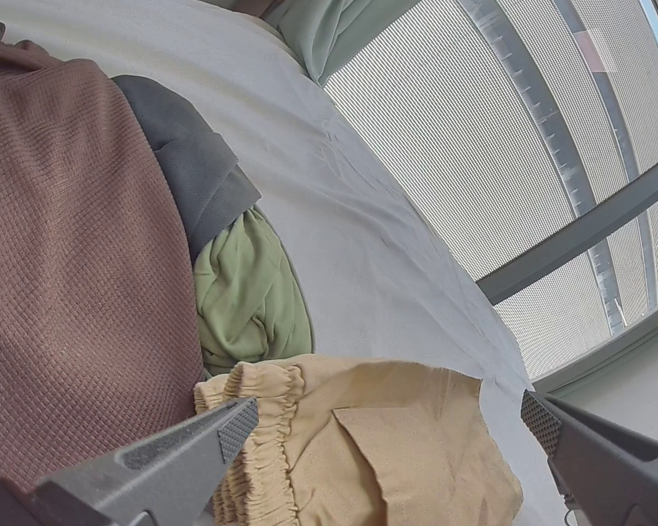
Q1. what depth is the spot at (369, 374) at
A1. Estimated at 0.19 m.

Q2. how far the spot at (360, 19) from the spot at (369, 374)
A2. Estimated: 1.06 m.

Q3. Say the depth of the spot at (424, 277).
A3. Looks like 0.61 m.

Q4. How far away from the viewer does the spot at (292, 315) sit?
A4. It's 0.21 m away.

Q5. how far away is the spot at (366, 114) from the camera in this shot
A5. Estimated at 1.01 m.

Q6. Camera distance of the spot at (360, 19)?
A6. 0.76 m or so.

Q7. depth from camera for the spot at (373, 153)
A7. Roughly 1.01 m.

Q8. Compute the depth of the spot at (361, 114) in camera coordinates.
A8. 1.01 m, roughly.

